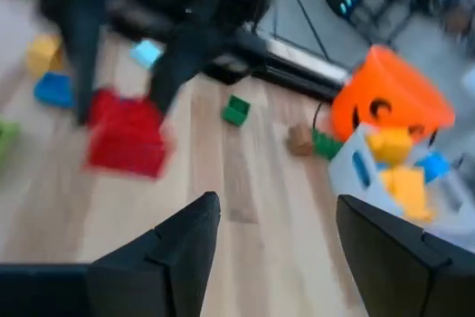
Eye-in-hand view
Q: If the photo were cut along a vertical line running between the yellow block seen at (390, 143) and the blue block seen at (52, 91), which piece would hold the blue block seen at (52, 91), the left or right one?
A) left
B) right
A: A
Q: If some code reports x(the yellow block seen at (390, 143)) < x(the red block seen at (127, 149)) for this photo, which way across the image, left or right, does its x-axis run?
A) right
B) left
A: B
Q: If the arm slides the red block seen at (127, 149) to the left in the image, does that move it toward or away from the blue block seen at (52, 91)?
A) away from
B) toward
A: B
